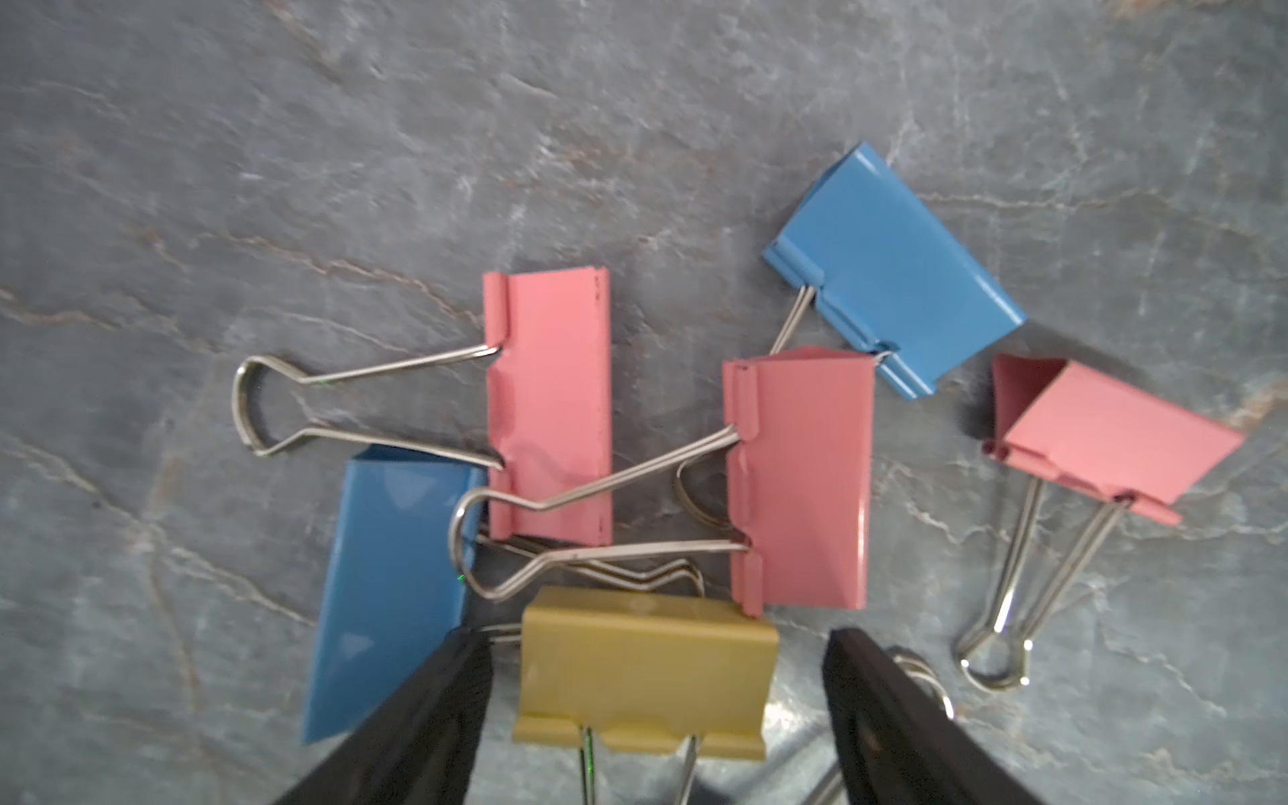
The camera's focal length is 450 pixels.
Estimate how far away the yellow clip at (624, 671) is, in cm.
9.2
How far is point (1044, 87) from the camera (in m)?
0.12
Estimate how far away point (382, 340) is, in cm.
10.0
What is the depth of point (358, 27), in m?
0.10
